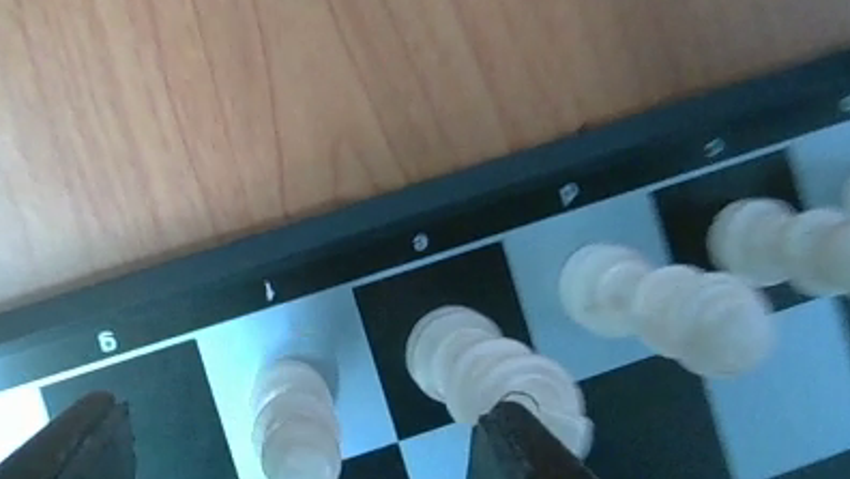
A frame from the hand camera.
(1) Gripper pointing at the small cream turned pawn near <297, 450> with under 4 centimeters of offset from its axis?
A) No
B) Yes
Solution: B
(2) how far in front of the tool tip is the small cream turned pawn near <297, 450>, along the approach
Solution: 2.1 centimeters
